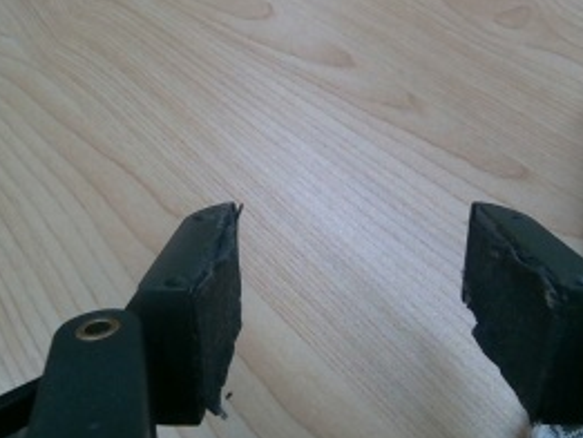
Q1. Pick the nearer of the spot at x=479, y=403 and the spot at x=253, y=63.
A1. The spot at x=479, y=403.

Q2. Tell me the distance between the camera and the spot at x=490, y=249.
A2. About 8.6 cm.

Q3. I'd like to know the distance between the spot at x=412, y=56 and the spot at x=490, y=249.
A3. About 13.2 cm.

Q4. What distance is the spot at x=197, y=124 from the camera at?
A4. About 20.6 cm.

